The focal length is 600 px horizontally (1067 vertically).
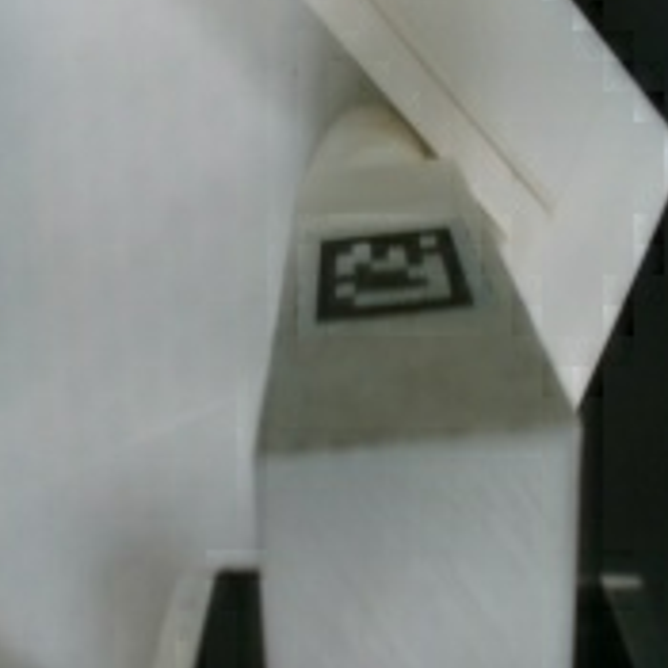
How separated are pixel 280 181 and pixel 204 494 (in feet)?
0.17

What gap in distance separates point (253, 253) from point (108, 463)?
4.9cm

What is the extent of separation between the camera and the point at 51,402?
155 millimetres

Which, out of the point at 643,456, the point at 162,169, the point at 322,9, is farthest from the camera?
the point at 643,456

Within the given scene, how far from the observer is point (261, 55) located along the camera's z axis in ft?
0.46

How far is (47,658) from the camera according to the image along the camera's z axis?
0.553 ft

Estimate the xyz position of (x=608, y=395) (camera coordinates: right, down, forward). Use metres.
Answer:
(0.075, 0.009, 0.162)

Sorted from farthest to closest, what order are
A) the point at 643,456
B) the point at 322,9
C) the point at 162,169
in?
the point at 643,456 > the point at 162,169 > the point at 322,9

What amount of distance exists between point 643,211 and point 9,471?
0.15 meters

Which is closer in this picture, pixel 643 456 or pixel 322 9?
pixel 322 9

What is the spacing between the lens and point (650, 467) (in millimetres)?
167

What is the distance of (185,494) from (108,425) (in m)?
0.02

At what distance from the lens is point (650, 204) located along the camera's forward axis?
0.399 ft

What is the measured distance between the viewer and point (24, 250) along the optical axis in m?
0.15

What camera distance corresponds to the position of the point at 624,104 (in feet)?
0.39

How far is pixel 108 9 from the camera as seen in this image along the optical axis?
0.14m

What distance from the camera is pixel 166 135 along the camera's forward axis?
0.468 feet

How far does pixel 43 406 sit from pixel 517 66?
0.12 m

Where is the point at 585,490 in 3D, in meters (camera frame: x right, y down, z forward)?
(0.071, 0.025, 0.168)

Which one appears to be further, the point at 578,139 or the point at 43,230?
the point at 43,230

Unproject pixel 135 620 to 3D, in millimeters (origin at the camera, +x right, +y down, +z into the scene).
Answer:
(-53, 43, 167)

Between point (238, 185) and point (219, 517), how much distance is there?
5.1 cm
